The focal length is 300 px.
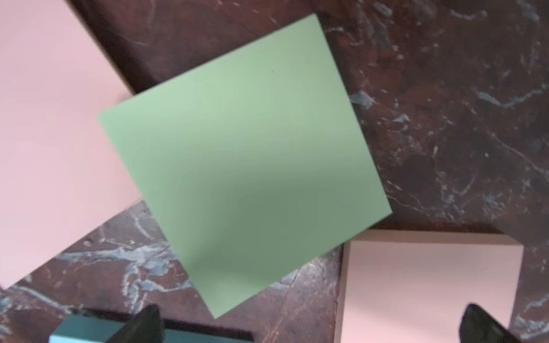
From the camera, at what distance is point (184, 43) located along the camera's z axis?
0.374 feet

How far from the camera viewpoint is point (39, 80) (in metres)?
0.108

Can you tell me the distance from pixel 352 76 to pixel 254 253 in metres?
0.074

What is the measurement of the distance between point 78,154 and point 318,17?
0.321 feet

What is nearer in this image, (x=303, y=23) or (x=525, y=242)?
(x=303, y=23)

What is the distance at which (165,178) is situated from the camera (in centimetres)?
10.8

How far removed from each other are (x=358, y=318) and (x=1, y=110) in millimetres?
150

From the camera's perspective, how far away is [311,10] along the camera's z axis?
0.110 m

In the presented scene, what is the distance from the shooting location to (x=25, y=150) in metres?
0.114

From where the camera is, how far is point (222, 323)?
14.2 centimetres

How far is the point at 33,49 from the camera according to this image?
0.105 meters

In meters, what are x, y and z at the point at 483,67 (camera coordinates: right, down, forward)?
(0.087, -0.040, 0.114)

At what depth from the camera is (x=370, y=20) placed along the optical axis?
0.362 ft

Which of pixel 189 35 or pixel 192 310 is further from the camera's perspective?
pixel 192 310

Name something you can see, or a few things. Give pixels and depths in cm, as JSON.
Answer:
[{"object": "green sticky note", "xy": [247, 161], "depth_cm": 11.0}, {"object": "table", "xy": [540, 70], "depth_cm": 11.3}]

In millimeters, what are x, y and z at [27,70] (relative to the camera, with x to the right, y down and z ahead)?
(-80, -31, 107)

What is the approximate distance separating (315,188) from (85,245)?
0.311 ft
